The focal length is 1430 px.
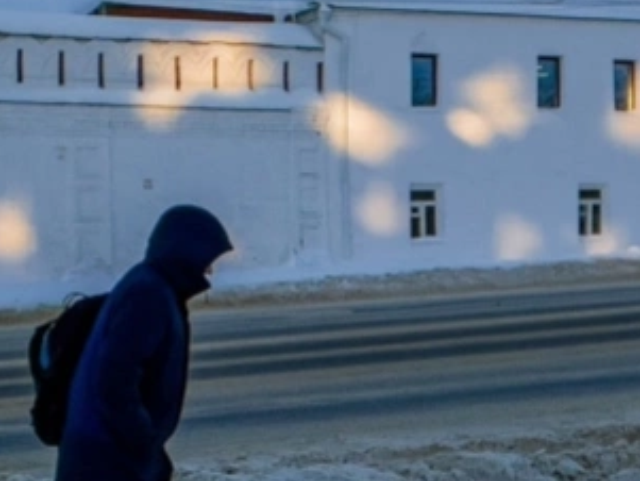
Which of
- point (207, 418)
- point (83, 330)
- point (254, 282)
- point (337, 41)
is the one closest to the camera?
point (83, 330)

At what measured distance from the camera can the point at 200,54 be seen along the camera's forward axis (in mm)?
27444

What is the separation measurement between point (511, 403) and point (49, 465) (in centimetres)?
382

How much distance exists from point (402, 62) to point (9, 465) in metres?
22.3

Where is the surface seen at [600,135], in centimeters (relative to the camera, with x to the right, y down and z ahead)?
(628, -237, 3327)

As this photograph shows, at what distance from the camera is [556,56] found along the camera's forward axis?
108 ft

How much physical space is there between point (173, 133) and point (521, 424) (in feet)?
58.4

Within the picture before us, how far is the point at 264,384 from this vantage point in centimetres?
1225

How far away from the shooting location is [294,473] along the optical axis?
7.60 m

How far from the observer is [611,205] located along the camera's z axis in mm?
33482

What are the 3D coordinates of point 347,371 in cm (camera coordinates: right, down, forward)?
(24, 118, 1298)

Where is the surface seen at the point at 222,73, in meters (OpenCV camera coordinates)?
(-1.90, -3.24, 27.77)

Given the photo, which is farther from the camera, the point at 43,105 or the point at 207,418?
the point at 43,105

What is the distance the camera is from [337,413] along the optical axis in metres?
10.8

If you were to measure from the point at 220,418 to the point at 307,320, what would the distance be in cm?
732

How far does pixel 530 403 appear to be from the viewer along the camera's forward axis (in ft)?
36.4

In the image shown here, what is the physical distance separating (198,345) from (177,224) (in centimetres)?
1052

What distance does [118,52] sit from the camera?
86.9 ft

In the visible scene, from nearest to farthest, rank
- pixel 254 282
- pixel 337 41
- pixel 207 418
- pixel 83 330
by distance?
pixel 83 330, pixel 207 418, pixel 254 282, pixel 337 41

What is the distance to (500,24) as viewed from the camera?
3186 cm

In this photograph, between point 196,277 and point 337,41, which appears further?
point 337,41

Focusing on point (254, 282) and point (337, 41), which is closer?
point (254, 282)

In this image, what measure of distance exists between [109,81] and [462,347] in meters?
13.7
